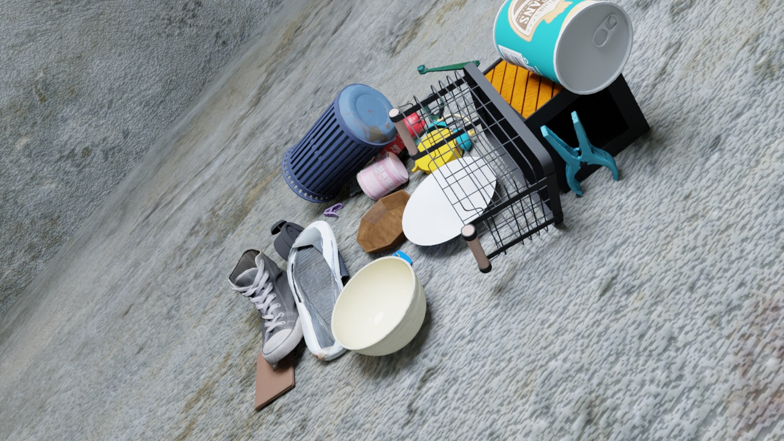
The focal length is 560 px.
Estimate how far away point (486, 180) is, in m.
0.691
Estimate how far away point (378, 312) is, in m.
0.775
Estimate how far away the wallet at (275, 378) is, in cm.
95.6
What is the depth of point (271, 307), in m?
0.938
